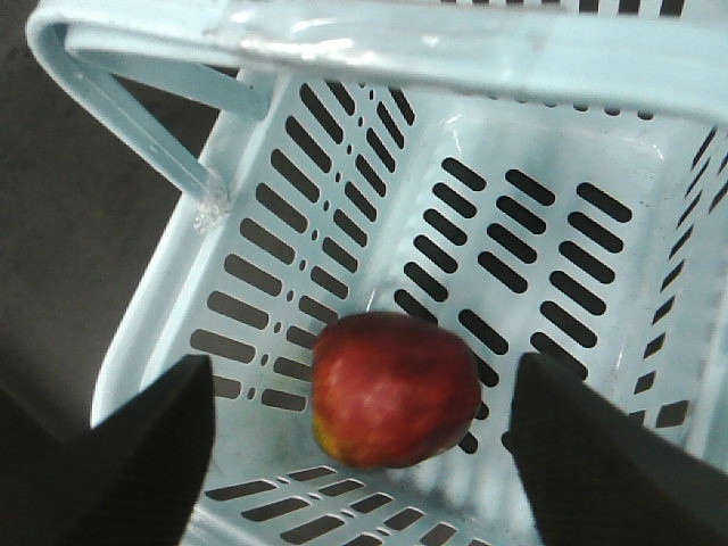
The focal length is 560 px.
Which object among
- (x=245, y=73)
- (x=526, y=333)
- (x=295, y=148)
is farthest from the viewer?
(x=526, y=333)

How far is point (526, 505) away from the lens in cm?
28.8

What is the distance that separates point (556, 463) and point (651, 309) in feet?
0.76

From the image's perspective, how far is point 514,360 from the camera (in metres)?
0.31

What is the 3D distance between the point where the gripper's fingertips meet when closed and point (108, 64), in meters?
0.10

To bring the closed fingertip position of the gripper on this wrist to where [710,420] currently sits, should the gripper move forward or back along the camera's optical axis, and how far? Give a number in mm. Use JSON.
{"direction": "forward", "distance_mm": 53}

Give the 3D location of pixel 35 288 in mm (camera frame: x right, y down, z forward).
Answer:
(-249, 24, 438)

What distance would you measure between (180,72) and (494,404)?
0.23m

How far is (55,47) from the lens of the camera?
13.0 centimetres

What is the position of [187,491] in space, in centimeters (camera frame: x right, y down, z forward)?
(-3.2, 4.3, 10.5)

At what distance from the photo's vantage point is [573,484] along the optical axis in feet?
0.30

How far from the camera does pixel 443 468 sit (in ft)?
1.00

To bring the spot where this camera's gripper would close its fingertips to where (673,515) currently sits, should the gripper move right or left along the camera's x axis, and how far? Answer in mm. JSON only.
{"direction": "right", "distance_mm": 36}

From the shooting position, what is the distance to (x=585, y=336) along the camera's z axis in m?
0.30

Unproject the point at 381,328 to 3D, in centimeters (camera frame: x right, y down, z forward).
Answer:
(0.9, 3.4, 26.6)

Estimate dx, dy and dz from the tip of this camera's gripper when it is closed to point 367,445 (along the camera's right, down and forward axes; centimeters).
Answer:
(0.3, 5.2, 12.6)

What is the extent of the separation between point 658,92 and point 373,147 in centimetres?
22.5

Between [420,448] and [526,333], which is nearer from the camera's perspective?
[420,448]

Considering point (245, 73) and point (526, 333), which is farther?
point (526, 333)

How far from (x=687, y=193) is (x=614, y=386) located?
0.352ft

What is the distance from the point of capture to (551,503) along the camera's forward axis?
10.2 centimetres

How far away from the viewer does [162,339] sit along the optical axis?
210 mm

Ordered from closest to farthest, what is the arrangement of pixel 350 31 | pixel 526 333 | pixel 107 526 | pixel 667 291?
pixel 107 526
pixel 350 31
pixel 667 291
pixel 526 333

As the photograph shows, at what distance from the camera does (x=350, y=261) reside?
12.40 inches

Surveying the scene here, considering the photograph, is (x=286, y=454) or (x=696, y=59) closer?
(x=696, y=59)

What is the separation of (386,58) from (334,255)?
0.20 m

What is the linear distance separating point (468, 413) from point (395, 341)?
0.05 metres
